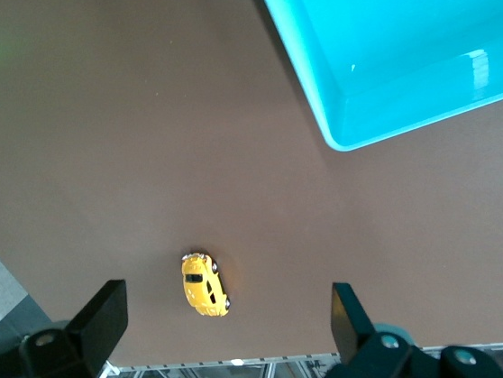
the teal bin at (404,39) left/right from fingers: Right: 5.6 in
shift to point the fingers at the car at (205,294): Left: 2.1 in, down: 5.9 in
gripper advance to level with the teal bin at (404,39): 6.2 in
Image up/down needed from the gripper axis for the teal bin at (404,39): Up
